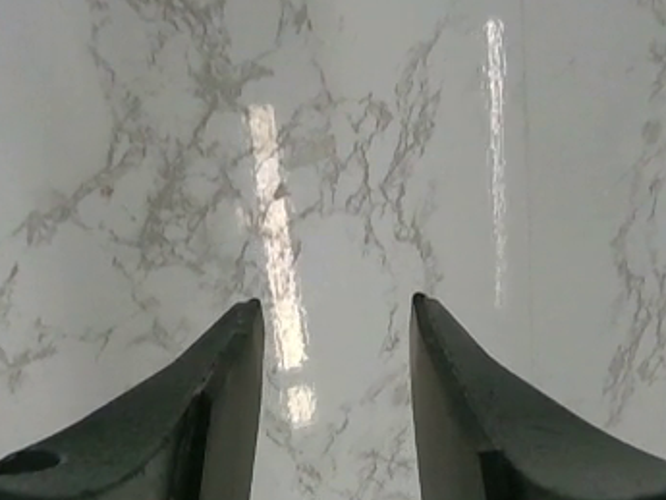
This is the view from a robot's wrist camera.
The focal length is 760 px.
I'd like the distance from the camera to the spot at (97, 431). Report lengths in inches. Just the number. 3.4
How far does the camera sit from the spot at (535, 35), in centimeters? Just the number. 36.1
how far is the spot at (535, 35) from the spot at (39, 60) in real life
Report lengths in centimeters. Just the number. 22.5
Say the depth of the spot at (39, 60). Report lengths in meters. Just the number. 0.284
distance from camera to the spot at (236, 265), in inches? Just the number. 13.2
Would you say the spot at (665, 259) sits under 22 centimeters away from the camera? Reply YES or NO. NO.
